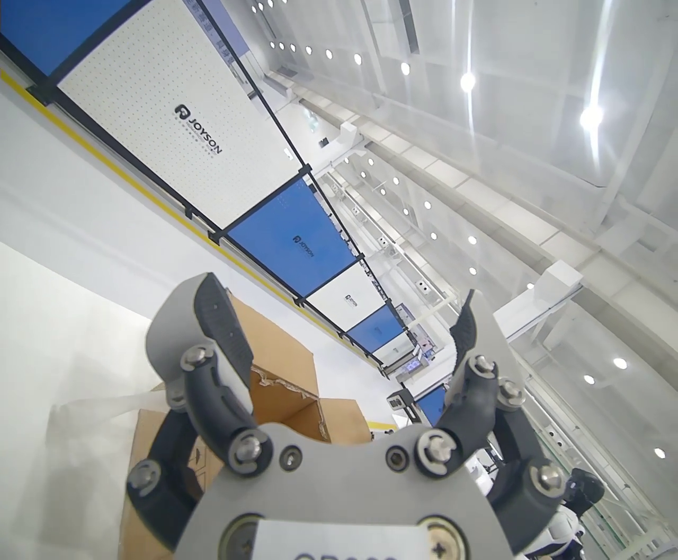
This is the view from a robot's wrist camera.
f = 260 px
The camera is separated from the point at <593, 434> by 6.13 m.
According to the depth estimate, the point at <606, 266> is 5.17 m from the camera.
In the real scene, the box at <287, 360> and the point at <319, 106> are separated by 10.00 m, point to point.
